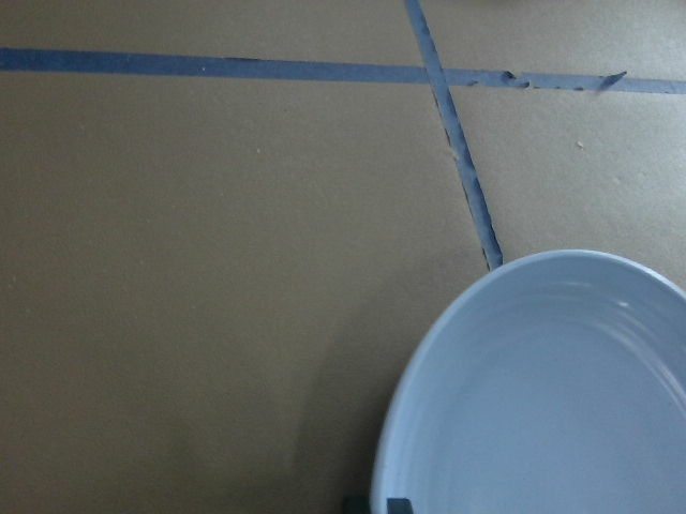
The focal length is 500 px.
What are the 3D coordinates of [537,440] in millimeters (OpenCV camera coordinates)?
(78, 73, 201)

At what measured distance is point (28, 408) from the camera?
14.7cm

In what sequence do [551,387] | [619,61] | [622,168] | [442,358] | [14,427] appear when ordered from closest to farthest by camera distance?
[14,427] < [442,358] < [551,387] < [622,168] < [619,61]

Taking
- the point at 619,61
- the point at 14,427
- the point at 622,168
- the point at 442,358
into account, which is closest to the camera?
the point at 14,427

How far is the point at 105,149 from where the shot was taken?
182mm

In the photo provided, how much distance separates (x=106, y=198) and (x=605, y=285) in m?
0.20

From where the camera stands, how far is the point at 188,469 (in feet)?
0.51

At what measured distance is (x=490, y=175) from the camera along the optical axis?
0.24m

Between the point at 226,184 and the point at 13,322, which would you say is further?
the point at 226,184

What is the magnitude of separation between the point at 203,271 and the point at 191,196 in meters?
0.03

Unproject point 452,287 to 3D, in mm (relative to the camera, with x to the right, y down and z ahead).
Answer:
(47, 12, 215)

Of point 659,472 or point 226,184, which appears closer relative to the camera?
point 226,184

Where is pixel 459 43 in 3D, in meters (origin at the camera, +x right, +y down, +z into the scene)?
(0.062, -0.116, 0.267)

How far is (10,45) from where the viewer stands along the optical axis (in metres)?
0.18

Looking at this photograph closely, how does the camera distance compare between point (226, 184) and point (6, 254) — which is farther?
point (226, 184)

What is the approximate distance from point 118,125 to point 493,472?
19.3cm

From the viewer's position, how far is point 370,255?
8.08 inches

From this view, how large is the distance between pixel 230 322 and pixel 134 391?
0.123 ft

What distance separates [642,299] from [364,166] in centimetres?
13.6

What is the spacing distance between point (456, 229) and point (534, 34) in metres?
0.15

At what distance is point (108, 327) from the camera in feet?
0.53

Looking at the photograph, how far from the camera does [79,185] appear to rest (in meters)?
0.17

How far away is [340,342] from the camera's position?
0.19 m
